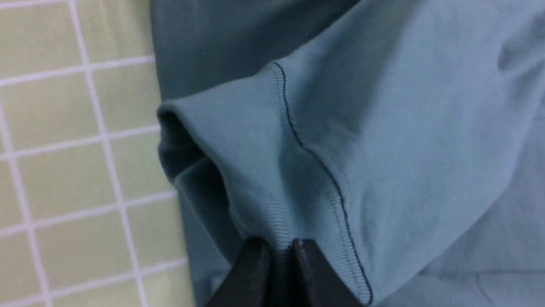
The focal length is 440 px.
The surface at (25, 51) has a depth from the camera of 23 centimeters.
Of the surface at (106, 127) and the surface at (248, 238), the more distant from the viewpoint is the surface at (106, 127).
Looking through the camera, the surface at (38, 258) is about 23 centimeters away.
